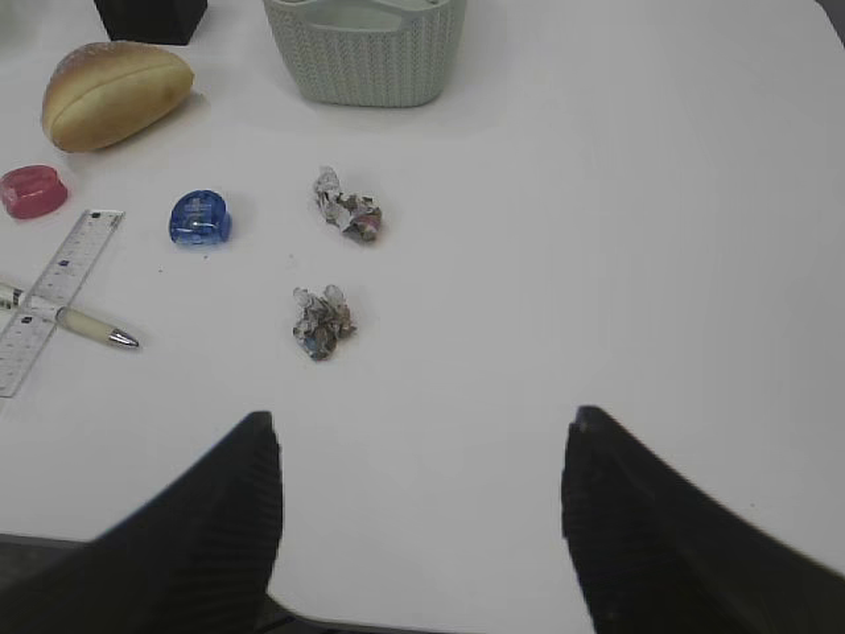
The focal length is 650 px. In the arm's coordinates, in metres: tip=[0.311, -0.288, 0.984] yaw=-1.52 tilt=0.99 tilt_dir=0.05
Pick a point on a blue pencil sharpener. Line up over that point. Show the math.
Blue pencil sharpener: pixel (201, 221)
Spot straight below the gripper: (409, 597)
Error right in the picture: about -0.139 m
Error up in the picture: about 0.232 m
Picture right, in the arm's axes = (cos(yaw), sin(yaw)) = (cos(-1.52), sin(-1.52)) = (0.051, -0.999)
Picture up, in the arm's axes = (-sin(yaw), cos(yaw)) = (0.999, 0.051)
Move = error right * picture right + error up * picture up = -0.139 * (0.051, -0.999) + 0.232 * (0.999, 0.051) = (0.225, 0.151) m
New position = tip + move = (0.311, -0.288) + (0.225, 0.151) = (0.536, -0.137) m
Distance to move = sqrt(0.225^2 + 0.151^2) = 0.271 m
Lined up to begin with (within 0.02 m)? 0.271 >= 0.02, so no
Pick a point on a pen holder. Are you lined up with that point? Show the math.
Pen holder: pixel (383, 53)
Spot straight below the gripper: (409, 597)
Error right in the picture: about -0.019 m
Error up in the picture: about 0.362 m
Picture right, in the arm's axes = (cos(yaw), sin(yaw)) = (cos(-1.52), sin(-1.52)) = (0.051, -0.999)
Picture up, in the arm's axes = (-sin(yaw), cos(yaw)) = (0.999, 0.051)
Move = error right * picture right + error up * picture up = -0.019 * (0.051, -0.999) + 0.362 * (0.999, 0.051) = (0.361, 0.037) m
New position = tip + move = (0.311, -0.288) + (0.361, 0.037) = (0.672, -0.251) m
Distance to move = sqrt(0.361^2 + 0.037^2) = 0.363 m
Lined up (within 0.02 m)? 0.363 >= 0.02, so no
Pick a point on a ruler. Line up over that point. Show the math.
Ruler: pixel (28, 330)
Spot straight below the gripper: (409, 597)
Error right in the picture: about -0.232 m
Error up in the picture: about 0.153 m
Picture right, in the arm's axes = (cos(yaw), sin(yaw)) = (cos(-1.52), sin(-1.52)) = (0.051, -0.999)
Picture up, in the arm's axes = (-sin(yaw), cos(yaw)) = (0.999, 0.051)
Move = error right * picture right + error up * picture up = -0.232 * (0.051, -0.999) + 0.153 * (0.999, 0.051) = (0.141, 0.240) m
New position = tip + move = (0.311, -0.288) + (0.141, 0.240) = (0.452, -0.048) m
Distance to move = sqrt(0.141^2 + 0.240^2) = 0.278 m
Lined up to begin with (within 0.02 m)? 0.278 >= 0.02, so no
